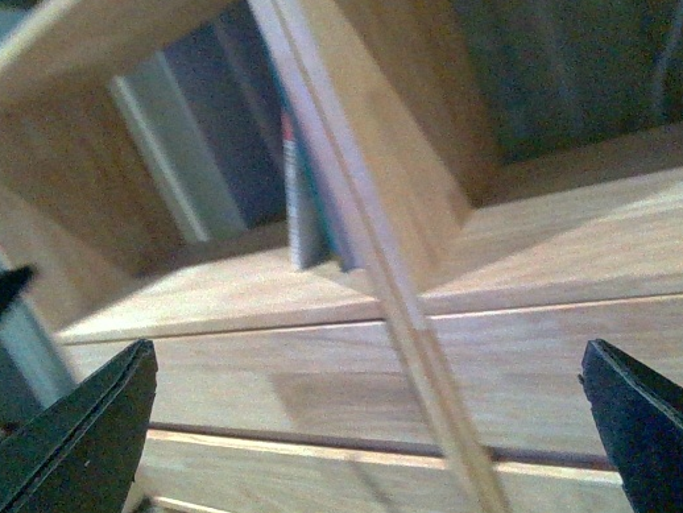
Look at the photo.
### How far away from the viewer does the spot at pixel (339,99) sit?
36.3 centimetres.

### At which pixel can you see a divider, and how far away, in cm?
(429,354), 42.1 centimetres

